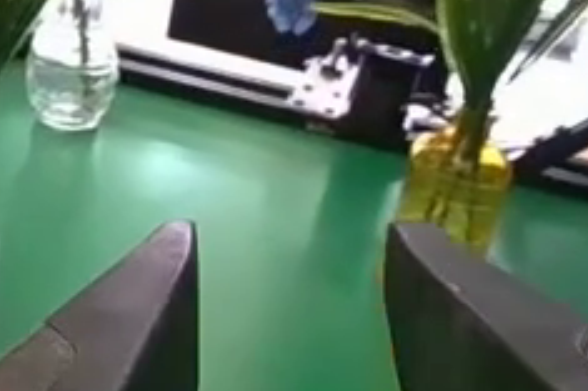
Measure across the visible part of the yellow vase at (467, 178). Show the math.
Physical span ≈ 6.2 cm
Edge pixels: (408, 160), (506, 191)
Span in the image = √((506 - 408)² + (191 - 160)²) = 103 px
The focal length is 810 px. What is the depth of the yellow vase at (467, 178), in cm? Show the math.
Depth = focal length × physical span / span in the image = 810 × 6.2 / 103 = 48.8 cm
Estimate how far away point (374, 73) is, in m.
0.740
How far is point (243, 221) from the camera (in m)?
0.575
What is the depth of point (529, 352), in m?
0.069
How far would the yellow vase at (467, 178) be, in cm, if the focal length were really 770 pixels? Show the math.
Depth = focal length × physical span / span in the image = 770 × 6.2 / 103 = 46.3 cm
